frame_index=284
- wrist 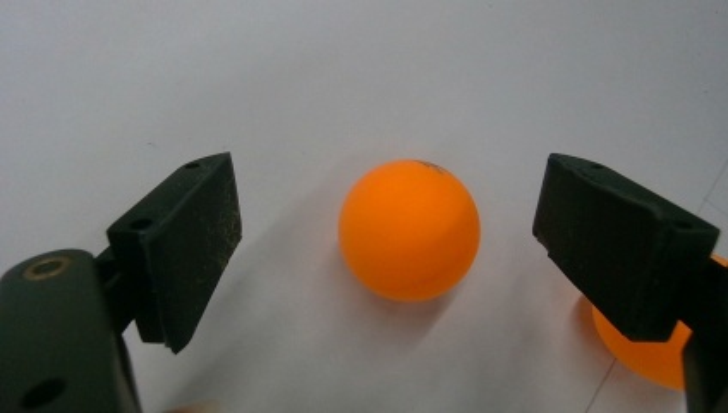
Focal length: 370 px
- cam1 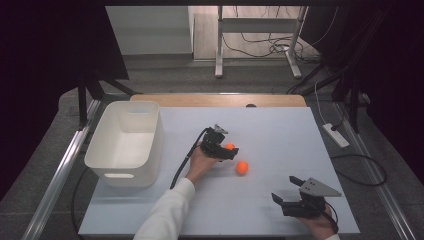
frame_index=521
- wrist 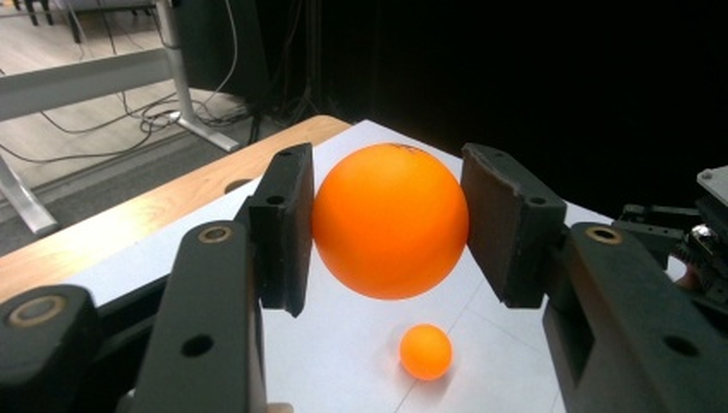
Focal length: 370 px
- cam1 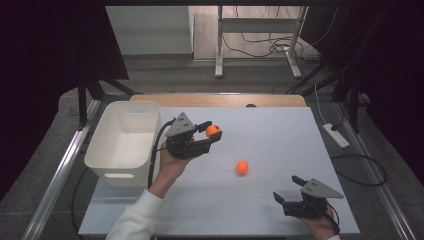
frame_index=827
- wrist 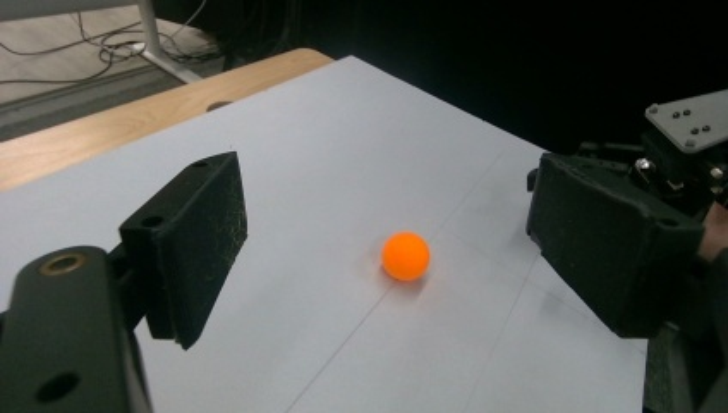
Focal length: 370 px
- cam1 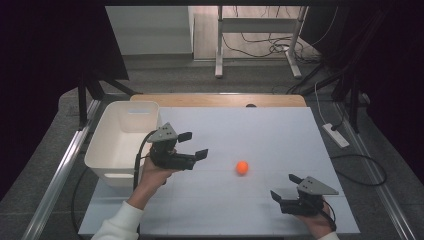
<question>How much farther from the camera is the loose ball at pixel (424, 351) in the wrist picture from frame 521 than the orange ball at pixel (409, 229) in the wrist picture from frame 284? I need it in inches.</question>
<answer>7.2 in</answer>
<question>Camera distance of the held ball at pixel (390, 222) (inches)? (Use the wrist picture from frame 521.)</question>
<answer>3.5 in</answer>
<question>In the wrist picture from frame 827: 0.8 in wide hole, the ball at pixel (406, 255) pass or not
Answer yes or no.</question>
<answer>no</answer>
